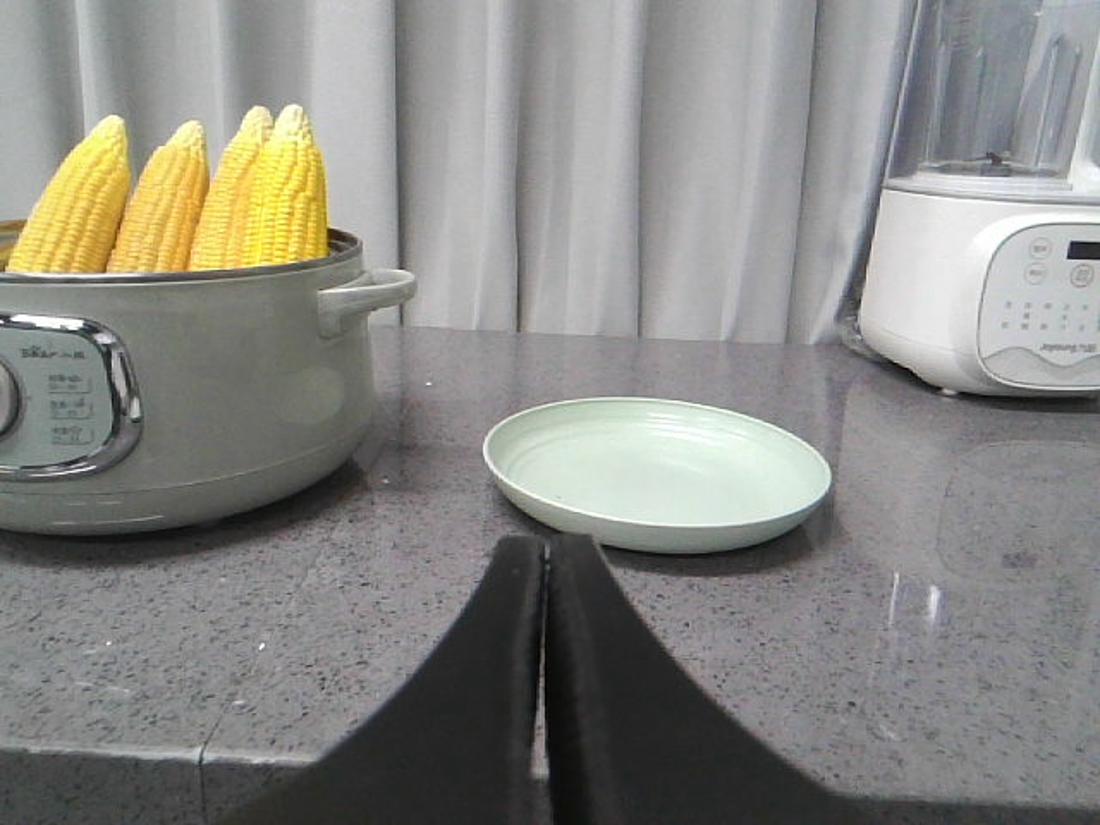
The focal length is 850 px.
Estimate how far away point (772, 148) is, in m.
0.833
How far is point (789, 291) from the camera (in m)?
0.885
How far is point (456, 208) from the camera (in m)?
0.883
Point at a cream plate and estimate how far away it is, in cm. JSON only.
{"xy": [640, 473], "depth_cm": 52.1}
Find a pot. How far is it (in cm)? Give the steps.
Location: (169, 399)
Endpoints: (191, 272), (222, 516)
Size in pixels = √((222 - 191)² + (516 - 272)²) = 246 px
True size ≈ 12.1 cm
Depth = focal length · true size / size in pixels = 850 · 12.1 / 246 = 41.8 cm
